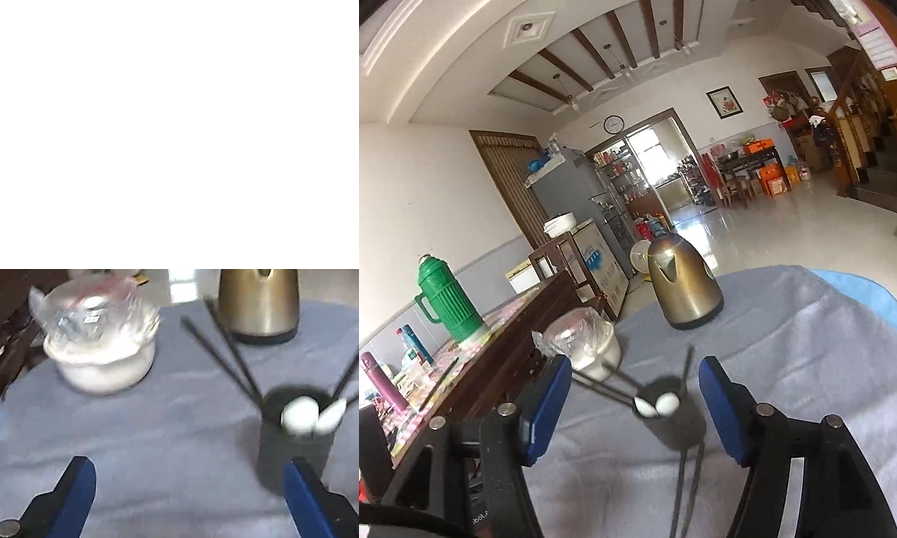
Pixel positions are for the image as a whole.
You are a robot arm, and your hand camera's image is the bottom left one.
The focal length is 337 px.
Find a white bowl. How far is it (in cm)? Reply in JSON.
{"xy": [103, 364], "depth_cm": 45.2}
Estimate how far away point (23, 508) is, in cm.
33.1
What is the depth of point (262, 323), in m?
0.558
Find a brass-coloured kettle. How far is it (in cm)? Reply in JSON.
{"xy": [259, 285], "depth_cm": 52.5}
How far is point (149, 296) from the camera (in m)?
2.395
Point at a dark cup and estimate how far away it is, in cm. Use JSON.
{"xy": [289, 446], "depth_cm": 28.5}
